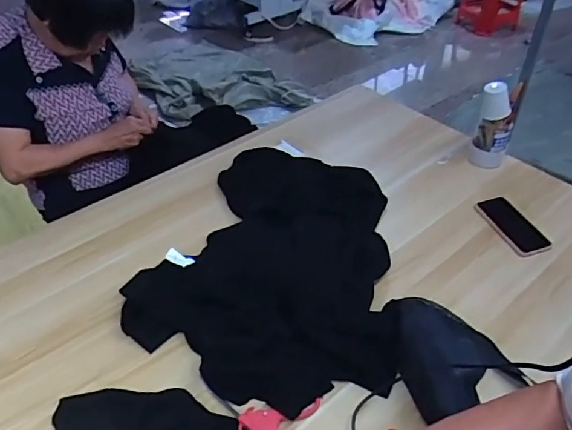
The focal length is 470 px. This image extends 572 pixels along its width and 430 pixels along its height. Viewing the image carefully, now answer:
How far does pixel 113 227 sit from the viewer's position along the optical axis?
1.015 metres

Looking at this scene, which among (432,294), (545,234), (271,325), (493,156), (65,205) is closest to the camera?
(271,325)

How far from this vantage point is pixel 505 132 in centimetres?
107.8

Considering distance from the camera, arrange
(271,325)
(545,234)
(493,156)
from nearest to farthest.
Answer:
(271,325)
(545,234)
(493,156)

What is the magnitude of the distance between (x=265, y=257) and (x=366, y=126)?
21.36 inches

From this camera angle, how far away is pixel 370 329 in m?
0.760

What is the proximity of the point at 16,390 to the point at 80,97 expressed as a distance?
2.428 feet

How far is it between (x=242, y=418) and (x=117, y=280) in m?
0.374

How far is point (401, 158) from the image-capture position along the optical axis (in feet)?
3.851

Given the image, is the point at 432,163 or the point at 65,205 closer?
the point at 432,163

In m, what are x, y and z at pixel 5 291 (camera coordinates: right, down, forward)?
(-0.543, 0.148, 0.911)

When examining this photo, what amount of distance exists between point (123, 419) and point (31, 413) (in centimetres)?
15.3

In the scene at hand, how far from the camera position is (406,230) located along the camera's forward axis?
100.1 centimetres

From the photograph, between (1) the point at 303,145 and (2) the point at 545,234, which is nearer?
(2) the point at 545,234

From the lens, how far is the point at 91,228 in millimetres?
1020

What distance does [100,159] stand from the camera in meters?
1.280

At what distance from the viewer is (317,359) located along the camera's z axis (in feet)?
2.415

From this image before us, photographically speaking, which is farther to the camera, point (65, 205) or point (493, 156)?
point (65, 205)

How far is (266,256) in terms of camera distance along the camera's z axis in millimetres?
918

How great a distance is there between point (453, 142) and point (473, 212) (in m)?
0.242

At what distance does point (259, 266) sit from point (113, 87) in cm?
73.5

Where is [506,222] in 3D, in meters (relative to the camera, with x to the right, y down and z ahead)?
(0.467, 0.016, 1.000)

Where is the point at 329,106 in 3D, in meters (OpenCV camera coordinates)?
(0.126, -0.313, 1.369)
